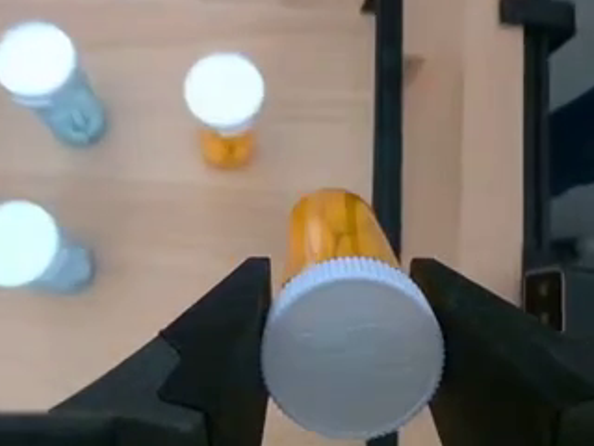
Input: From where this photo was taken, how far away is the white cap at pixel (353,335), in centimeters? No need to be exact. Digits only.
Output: 8
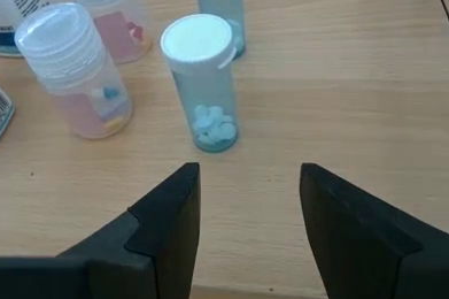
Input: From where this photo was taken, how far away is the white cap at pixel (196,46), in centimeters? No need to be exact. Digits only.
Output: 13
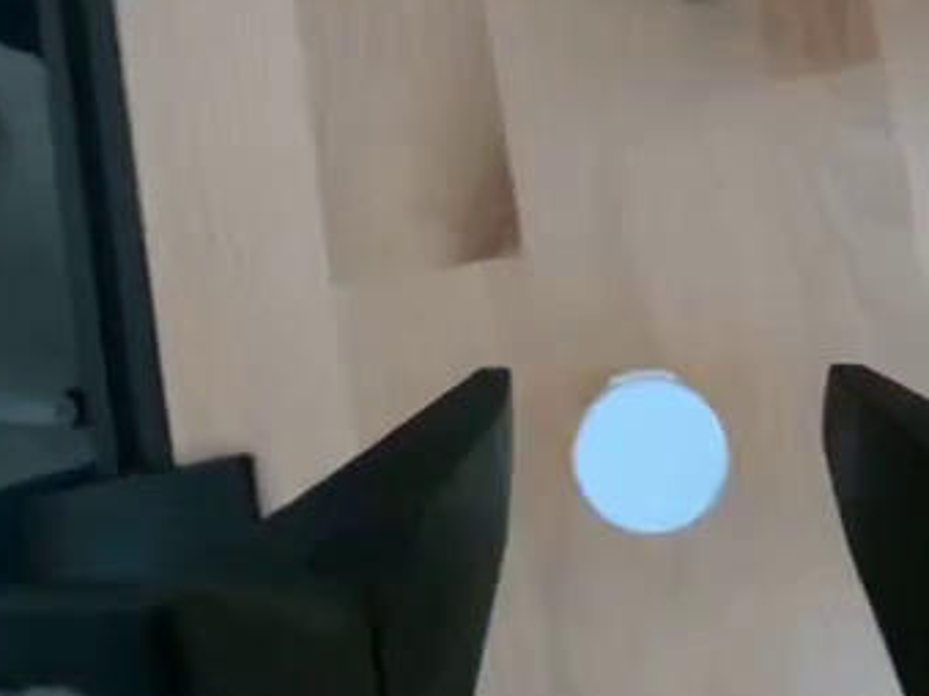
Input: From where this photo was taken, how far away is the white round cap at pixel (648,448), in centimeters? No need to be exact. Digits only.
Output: 14
